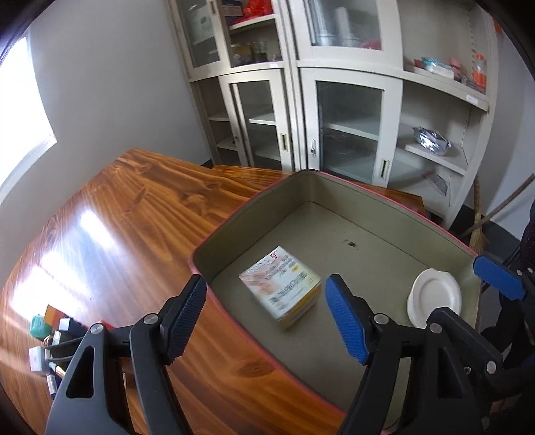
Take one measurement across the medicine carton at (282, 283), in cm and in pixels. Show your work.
True size ≈ 4.7 cm
Opposite edges: (260, 304), (305, 264)
Size in the image = sqrt((305 - 260)^2 + (304 - 264)^2) = 60 px
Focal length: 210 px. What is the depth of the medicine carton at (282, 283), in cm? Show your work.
Distance from the camera = focal length * true size / size in the image = 210 * 4.7 / 60 = 16.4 cm
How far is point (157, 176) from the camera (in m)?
0.42
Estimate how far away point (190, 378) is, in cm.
14.4
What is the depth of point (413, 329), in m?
0.06
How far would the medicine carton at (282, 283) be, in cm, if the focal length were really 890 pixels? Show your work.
Distance from the camera = focal length * true size / size in the image = 890 * 4.7 / 60 = 69.7 cm
